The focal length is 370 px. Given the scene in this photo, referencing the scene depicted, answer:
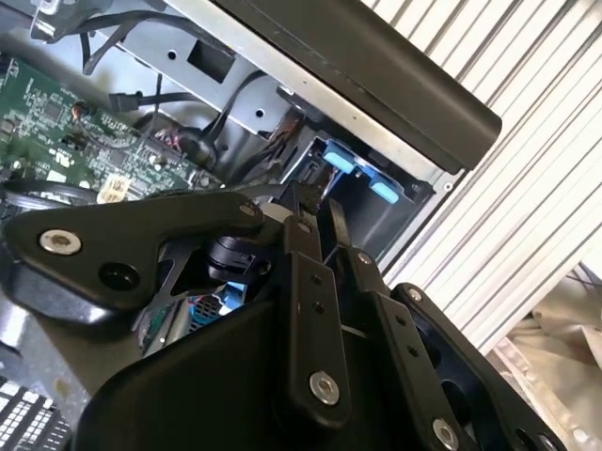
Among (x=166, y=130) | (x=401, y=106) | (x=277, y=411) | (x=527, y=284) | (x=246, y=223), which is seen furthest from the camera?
(x=527, y=284)

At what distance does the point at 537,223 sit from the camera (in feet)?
1.289

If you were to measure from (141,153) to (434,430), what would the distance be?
312 mm

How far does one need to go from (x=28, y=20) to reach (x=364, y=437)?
0.225 meters

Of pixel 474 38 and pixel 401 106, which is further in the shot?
pixel 474 38

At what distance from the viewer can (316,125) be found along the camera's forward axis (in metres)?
0.209

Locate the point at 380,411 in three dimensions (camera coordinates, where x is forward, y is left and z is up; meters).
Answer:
(0.072, -0.016, -0.036)

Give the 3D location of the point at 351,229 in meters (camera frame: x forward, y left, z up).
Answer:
(0.265, -0.037, -0.004)

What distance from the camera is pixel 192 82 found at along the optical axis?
0.744 ft

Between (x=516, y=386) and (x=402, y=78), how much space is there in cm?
56.8

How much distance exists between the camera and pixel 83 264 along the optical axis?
66 mm

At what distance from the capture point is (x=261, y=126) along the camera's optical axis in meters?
0.240

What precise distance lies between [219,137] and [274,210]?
220 mm

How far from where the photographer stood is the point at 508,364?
1.897ft

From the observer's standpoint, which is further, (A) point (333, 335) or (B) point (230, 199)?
(B) point (230, 199)

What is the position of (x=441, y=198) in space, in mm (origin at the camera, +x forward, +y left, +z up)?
(194, -74, 14)

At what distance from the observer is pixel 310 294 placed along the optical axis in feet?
0.279

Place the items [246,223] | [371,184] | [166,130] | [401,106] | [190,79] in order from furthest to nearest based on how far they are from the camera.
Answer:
[166,130] → [190,79] → [371,184] → [401,106] → [246,223]

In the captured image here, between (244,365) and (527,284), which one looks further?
(527,284)

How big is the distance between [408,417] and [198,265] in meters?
0.065

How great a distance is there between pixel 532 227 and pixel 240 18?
37.4 centimetres

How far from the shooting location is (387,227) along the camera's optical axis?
227 mm

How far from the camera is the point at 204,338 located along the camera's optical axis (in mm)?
70
